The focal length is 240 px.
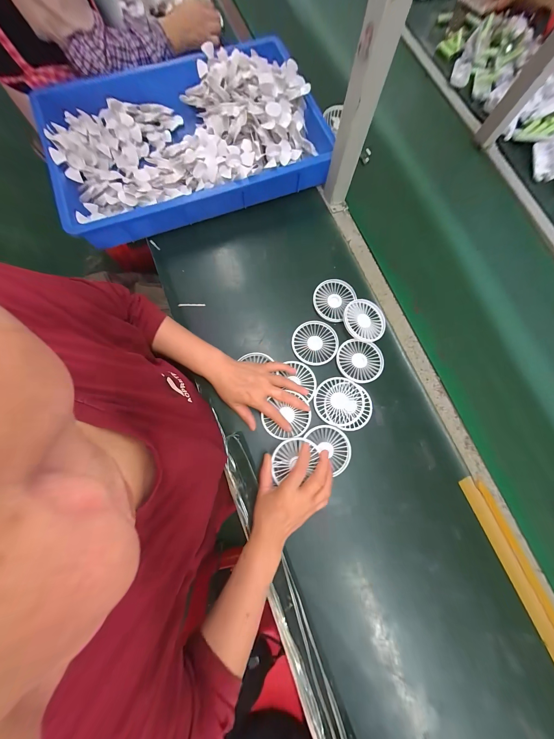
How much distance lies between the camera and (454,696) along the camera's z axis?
0.363 metres

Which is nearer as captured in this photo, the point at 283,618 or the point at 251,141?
the point at 283,618

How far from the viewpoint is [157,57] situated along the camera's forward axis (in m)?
0.595

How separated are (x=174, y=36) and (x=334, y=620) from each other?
1.492 metres

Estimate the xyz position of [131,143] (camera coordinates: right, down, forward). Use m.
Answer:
(-0.329, -0.513, 0.538)

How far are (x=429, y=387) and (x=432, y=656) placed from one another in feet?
1.396

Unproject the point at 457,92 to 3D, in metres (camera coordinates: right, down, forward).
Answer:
(0.489, -0.751, 0.645)

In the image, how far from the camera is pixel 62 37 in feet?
1.714

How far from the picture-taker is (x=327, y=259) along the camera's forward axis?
1.715 feet

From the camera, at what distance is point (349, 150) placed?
450 mm

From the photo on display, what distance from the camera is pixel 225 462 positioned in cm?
41.6

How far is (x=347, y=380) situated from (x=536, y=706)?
565mm

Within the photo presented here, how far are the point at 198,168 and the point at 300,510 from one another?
0.661 meters

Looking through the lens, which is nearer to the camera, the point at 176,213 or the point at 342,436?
the point at 342,436

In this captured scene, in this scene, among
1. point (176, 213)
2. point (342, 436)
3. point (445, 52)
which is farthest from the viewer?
point (445, 52)

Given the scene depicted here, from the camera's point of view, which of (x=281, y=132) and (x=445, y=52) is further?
(x=445, y=52)

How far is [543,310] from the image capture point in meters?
0.555

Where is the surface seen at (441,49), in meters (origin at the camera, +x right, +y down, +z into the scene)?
(0.472, -0.919, 0.683)

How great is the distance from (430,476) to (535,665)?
0.301m

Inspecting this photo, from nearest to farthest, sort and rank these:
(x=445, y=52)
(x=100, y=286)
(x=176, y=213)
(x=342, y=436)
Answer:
(x=100, y=286), (x=342, y=436), (x=176, y=213), (x=445, y=52)

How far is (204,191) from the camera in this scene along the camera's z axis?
467 millimetres

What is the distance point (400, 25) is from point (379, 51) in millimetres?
31

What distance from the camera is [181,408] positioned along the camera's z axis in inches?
12.38
